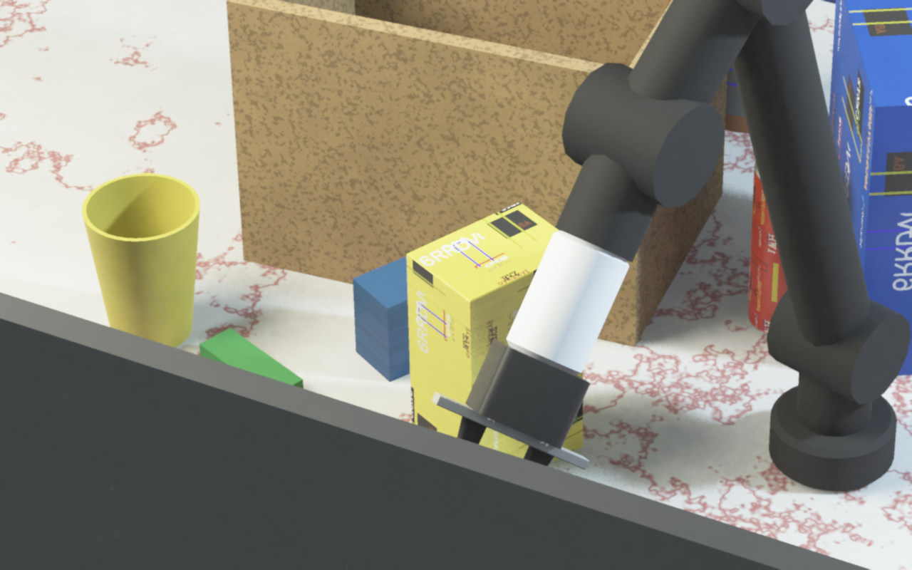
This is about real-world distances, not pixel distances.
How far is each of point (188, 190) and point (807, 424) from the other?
0.460m

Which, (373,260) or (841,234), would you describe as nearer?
(841,234)

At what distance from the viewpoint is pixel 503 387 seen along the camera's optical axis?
1923 millimetres

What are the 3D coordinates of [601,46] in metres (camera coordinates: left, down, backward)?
(-0.106, -0.173, -2.453)

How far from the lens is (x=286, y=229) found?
2.413 meters

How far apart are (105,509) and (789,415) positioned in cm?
54.8

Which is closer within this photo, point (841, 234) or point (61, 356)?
point (61, 356)

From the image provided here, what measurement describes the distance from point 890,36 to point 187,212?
0.500 metres

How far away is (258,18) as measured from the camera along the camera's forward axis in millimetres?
2313

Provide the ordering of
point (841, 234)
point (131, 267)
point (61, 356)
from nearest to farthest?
point (61, 356) → point (841, 234) → point (131, 267)

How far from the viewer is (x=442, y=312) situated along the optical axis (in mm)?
2156

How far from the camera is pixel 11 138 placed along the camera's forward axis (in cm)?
257.9

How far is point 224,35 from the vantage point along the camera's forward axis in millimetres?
2694

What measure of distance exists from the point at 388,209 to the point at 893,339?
0.390 meters

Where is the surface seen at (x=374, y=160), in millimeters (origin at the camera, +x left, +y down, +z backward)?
(57, -87, -2347)

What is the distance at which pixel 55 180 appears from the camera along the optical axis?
2.532m

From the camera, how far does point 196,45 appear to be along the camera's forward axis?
2.681m

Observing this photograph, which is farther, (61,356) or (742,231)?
(742,231)

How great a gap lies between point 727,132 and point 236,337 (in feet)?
1.487

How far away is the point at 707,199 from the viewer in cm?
246.3

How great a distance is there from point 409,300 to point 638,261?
20.5 centimetres

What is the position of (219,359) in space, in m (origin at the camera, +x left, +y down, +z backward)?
(0.163, 0.051, -2.321)

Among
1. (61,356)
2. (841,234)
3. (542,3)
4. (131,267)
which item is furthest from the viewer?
(542,3)
